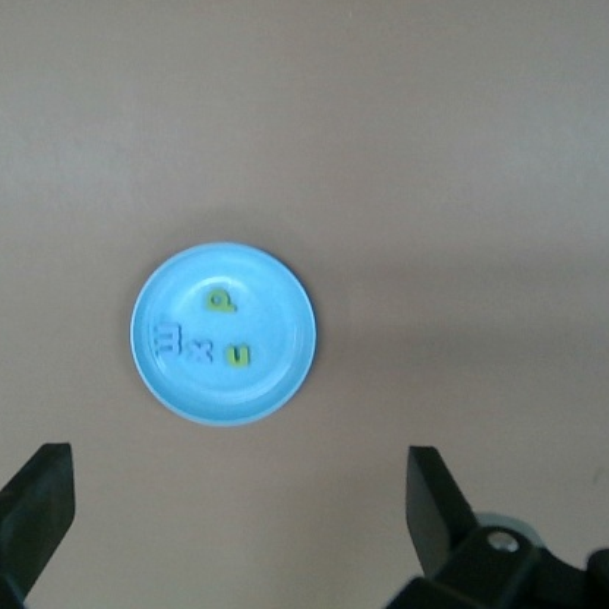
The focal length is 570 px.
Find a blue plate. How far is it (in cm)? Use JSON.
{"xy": [223, 324], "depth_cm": 63.2}
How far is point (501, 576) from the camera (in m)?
0.096
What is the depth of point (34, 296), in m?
0.631
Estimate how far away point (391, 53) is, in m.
0.613
